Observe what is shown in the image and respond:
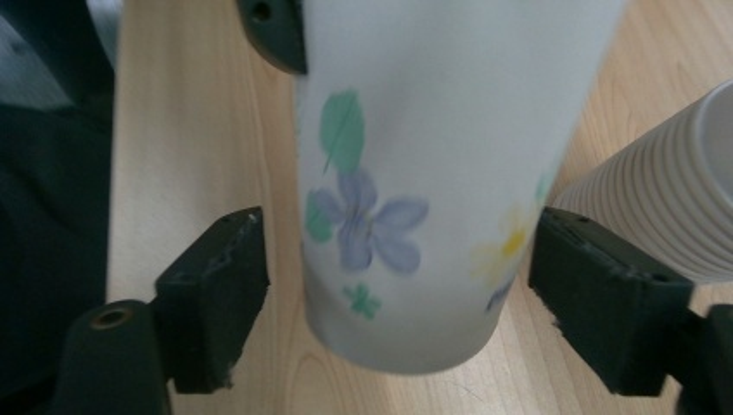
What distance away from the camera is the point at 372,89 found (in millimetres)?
75

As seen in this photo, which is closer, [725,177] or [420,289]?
[420,289]

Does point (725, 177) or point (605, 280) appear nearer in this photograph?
point (605, 280)

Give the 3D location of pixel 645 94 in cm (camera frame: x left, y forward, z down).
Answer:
(-19.6, 26.1, -7.9)

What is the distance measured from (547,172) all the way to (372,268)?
1.81 inches

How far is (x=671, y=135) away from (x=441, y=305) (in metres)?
0.124

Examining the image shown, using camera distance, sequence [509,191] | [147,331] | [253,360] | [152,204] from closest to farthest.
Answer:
[147,331]
[509,191]
[253,360]
[152,204]

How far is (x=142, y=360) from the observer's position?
0.055m

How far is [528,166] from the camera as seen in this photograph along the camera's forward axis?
80 mm

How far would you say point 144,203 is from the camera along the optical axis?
21.3cm

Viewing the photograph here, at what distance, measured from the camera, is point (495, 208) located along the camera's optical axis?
0.083 meters

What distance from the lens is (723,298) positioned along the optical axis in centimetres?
21.5

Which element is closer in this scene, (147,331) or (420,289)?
(147,331)

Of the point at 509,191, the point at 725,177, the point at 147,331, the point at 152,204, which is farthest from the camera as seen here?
the point at 152,204

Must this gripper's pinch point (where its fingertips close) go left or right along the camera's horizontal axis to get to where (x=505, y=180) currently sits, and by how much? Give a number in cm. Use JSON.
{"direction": "right", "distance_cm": 2.1}

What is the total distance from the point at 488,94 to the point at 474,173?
0.053 ft

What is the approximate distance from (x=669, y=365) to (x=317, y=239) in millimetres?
75

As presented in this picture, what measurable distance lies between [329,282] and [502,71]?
0.213 ft

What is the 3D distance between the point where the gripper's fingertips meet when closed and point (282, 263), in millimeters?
110

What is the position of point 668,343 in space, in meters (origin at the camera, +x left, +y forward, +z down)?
(-0.053, 0.066, 0.024)

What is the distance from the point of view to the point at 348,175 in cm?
8.4

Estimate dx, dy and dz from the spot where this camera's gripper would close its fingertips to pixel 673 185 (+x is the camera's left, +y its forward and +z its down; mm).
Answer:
(-107, 28, -14)

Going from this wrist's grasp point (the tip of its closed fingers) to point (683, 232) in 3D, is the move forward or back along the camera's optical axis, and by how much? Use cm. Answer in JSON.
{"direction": "forward", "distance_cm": 2.9}

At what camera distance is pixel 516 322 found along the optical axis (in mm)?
203

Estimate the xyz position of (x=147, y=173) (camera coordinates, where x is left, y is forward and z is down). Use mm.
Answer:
(128, 219, -20)

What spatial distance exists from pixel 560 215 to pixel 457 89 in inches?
1.73

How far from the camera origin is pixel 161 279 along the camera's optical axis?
6.7 cm
